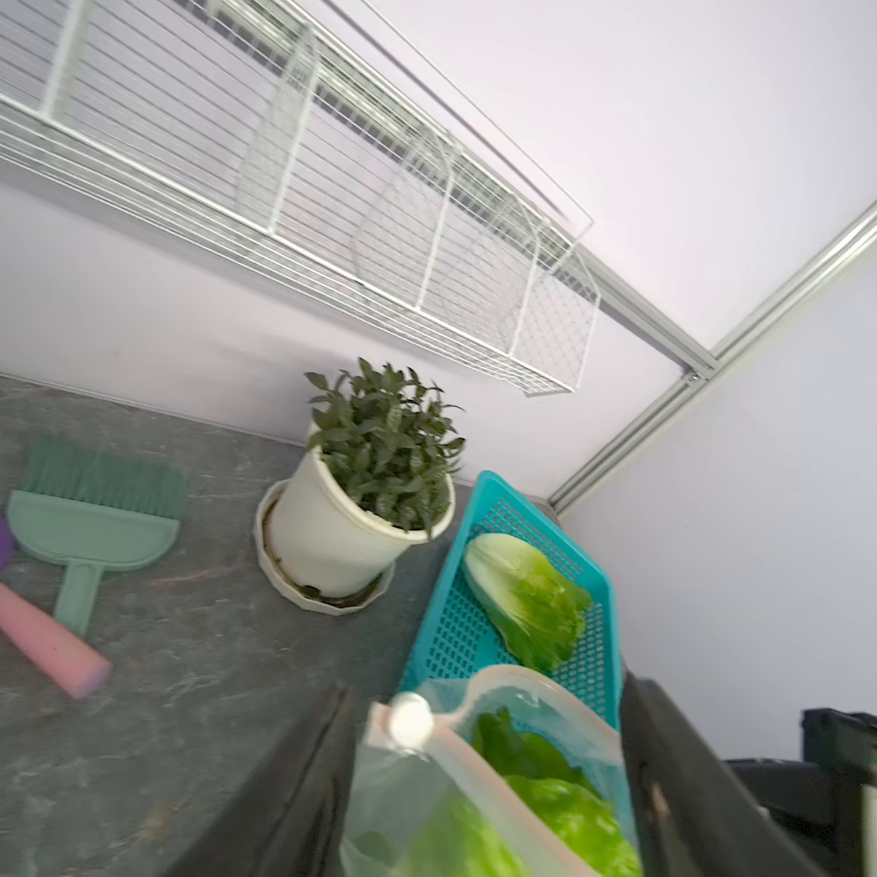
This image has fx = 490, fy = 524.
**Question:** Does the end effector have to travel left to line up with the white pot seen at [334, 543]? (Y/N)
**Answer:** Y

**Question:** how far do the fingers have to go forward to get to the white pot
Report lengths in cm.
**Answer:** Approx. 30.7 centimetres

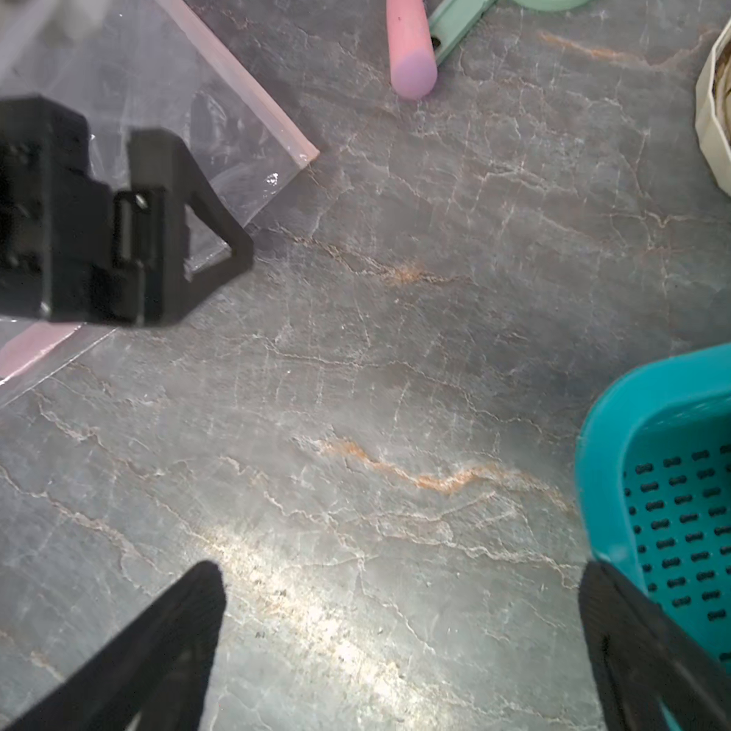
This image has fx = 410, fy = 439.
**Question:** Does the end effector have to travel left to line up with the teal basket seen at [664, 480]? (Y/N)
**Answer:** N

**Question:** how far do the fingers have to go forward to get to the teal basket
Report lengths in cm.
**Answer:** Approx. 10.5 centimetres

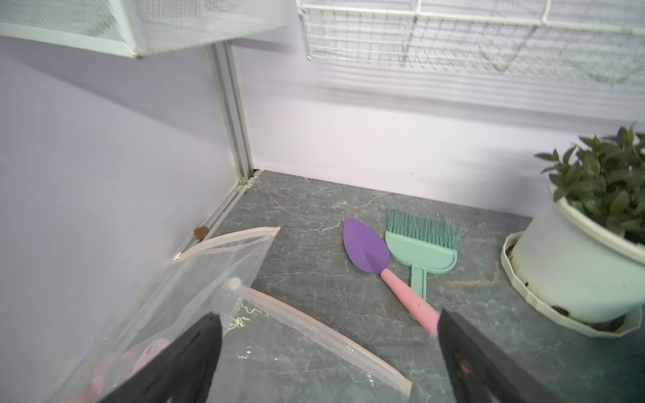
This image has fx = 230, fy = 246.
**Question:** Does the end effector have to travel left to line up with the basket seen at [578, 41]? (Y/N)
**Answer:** N

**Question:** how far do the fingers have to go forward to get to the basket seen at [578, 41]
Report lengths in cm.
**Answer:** Approx. 18.9 centimetres

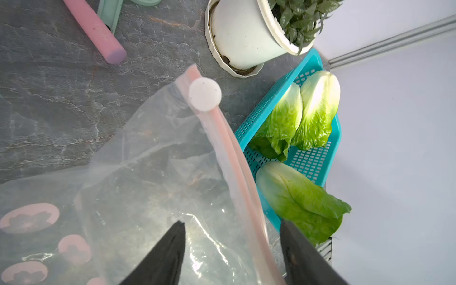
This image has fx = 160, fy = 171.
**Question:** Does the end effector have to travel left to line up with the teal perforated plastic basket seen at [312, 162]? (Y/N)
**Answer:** N

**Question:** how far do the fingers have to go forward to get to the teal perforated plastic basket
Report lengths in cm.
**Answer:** Approx. 30.8 centimetres

